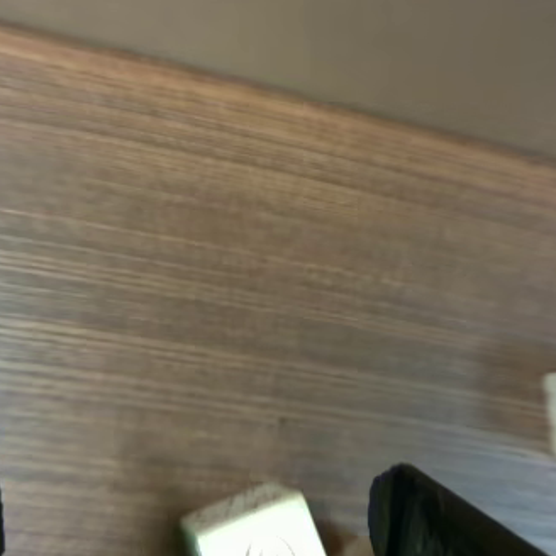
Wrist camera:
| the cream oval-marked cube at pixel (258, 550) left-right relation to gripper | Right |
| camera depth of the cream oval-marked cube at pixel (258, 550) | 128 millimeters |
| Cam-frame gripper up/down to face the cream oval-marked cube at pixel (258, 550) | Down |
